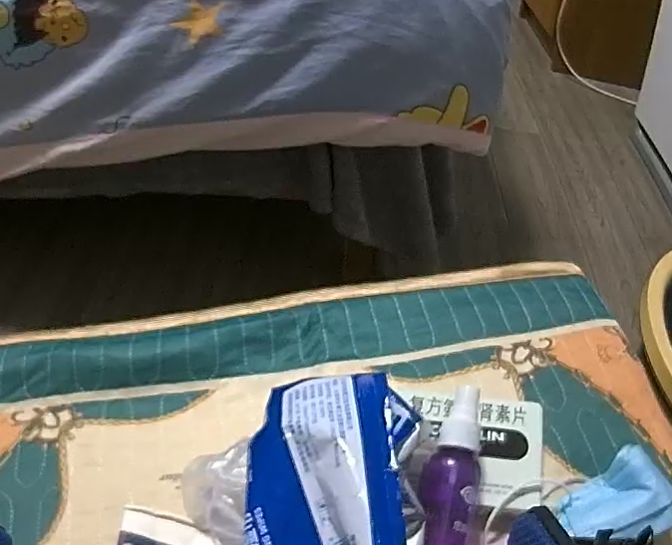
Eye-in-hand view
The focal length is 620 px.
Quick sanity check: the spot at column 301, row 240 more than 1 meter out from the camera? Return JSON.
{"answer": false}

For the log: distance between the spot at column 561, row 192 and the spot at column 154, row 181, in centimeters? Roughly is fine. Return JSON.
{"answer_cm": 68}

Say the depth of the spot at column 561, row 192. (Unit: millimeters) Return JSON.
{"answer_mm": 1006}

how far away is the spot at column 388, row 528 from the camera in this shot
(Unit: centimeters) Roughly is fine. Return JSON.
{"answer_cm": 23}

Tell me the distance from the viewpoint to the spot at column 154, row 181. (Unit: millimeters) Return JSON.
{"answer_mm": 667}

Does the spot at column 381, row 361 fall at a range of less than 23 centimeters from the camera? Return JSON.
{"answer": false}

